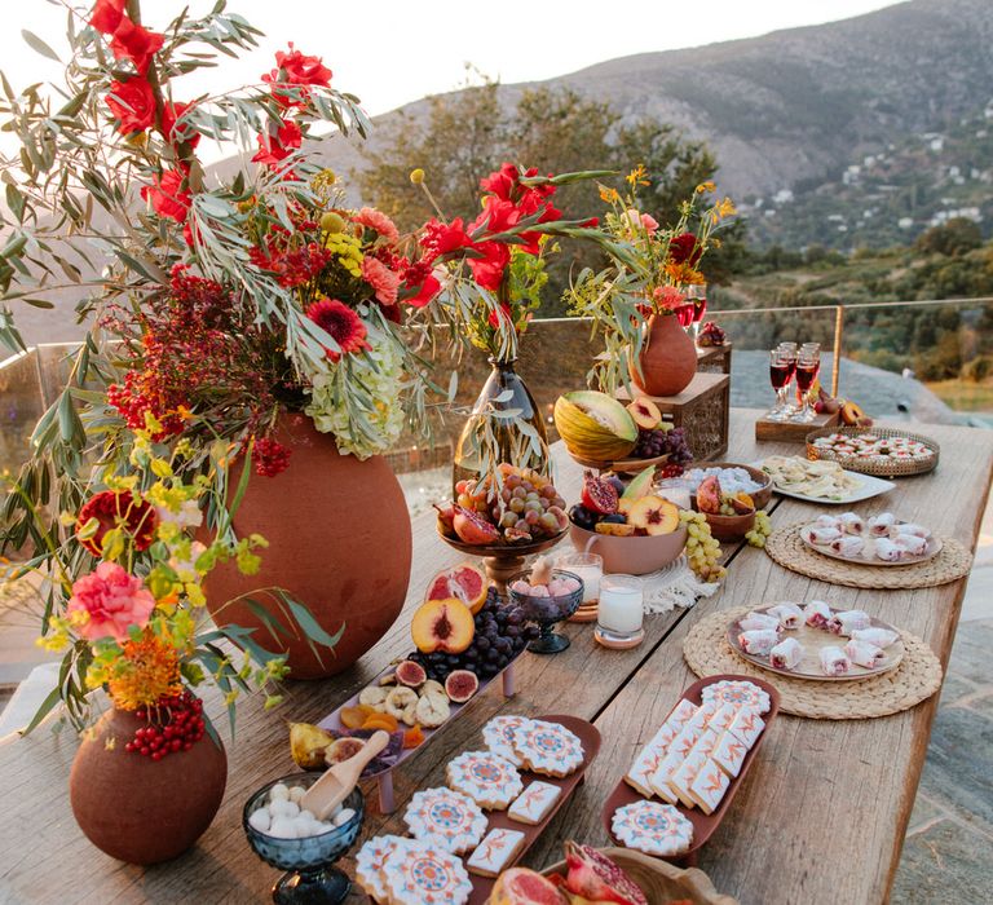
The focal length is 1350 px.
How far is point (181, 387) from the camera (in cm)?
154.6
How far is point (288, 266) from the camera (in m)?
1.521
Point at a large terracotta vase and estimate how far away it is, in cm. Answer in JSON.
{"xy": [318, 551], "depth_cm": 163.7}
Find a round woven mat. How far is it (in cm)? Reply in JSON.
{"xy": [812, 692], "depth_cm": 172.6}
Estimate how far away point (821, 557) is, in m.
2.189
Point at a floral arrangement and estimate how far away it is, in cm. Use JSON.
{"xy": [148, 606], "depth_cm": 127.7}
